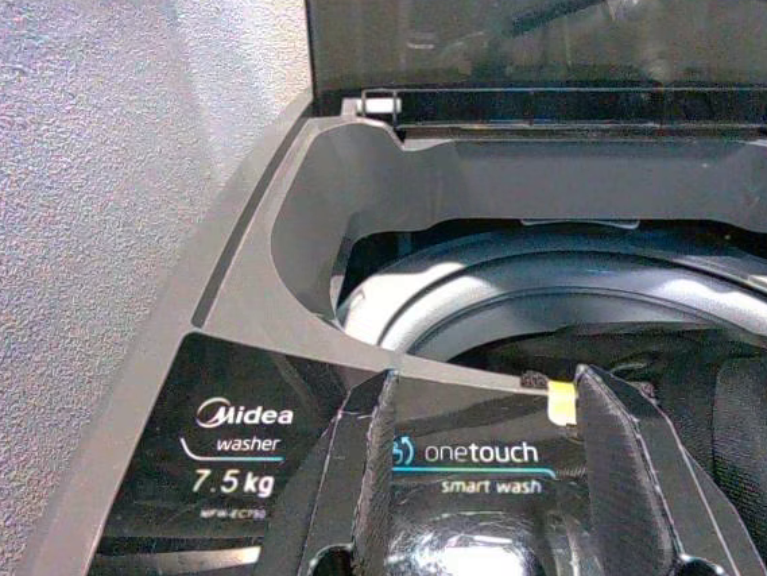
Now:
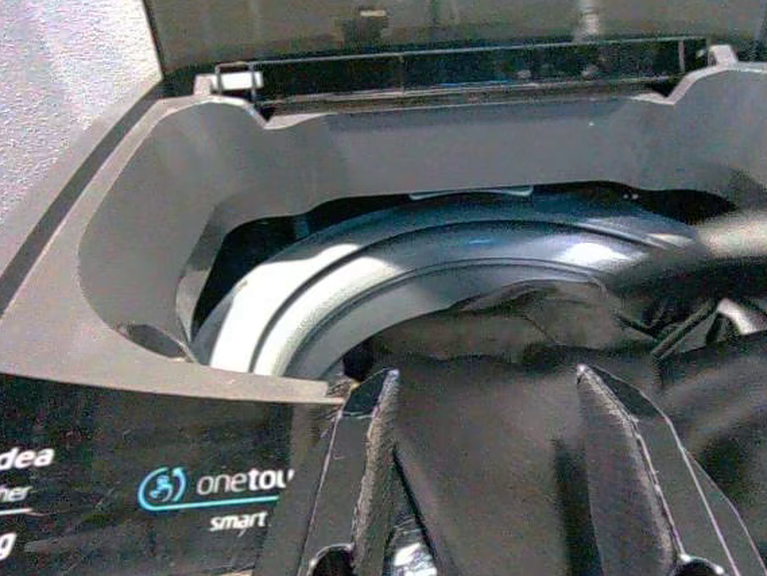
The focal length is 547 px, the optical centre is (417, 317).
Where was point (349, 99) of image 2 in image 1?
[478, 127]
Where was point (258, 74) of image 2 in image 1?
[398, 101]
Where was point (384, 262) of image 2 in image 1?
[488, 281]
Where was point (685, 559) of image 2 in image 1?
on the gripper
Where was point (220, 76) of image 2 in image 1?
[365, 100]
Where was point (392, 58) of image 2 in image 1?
[521, 93]
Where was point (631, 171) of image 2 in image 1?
[741, 213]
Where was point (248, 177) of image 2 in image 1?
[380, 193]
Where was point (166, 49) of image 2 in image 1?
[319, 72]
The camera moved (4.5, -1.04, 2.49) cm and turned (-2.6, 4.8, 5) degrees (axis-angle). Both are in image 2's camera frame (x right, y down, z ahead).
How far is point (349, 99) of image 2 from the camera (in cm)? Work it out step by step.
Same point in image 1: (478, 127)
Lens distortion: small
Without the rotation = (478, 127) rotated by (2.6, -4.8, -5) degrees = (415, 97)
Parallax in x = 415 − 349 = 66 px
Pixels from centre = 415 − 417 = -2 px
Depth = (focal length × move right − pixels from centre × move ahead) ÷ parallax = (547 × 4.5 − (-2) × 2.49) ÷ 66 = (2461.5 − (-4.98)) ÷ 66 = 2466.48 ÷ 66 = 37.4 cm
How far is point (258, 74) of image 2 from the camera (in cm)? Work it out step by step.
Same point in image 1: (398, 101)
Lens distortion: small
Without the rotation = (398, 101) rotated by (2.6, -4.8, -5) degrees = (331, 75)
Parallax in x = 331 − 258 = 73 px
Pixels from centre = 331 − 417 = -86 px
Depth = (focal length × move right − pixels from centre × move ahead) ÷ parallax = (547 × 4.5 − (-86) × 2.49) ÷ 73 = (2461.5 − (-214.14)) ÷ 73 = 2675.64 ÷ 73 = 36.7 cm
